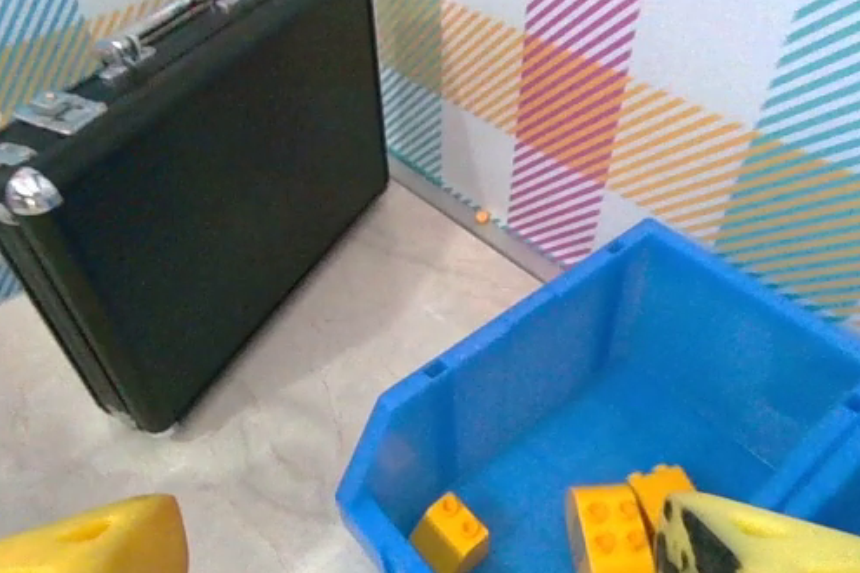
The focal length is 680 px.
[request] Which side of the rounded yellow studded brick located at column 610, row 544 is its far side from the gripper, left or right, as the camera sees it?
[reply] right
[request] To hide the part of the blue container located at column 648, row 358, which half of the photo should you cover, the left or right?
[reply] right
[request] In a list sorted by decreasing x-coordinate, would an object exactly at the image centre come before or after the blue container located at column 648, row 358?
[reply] after
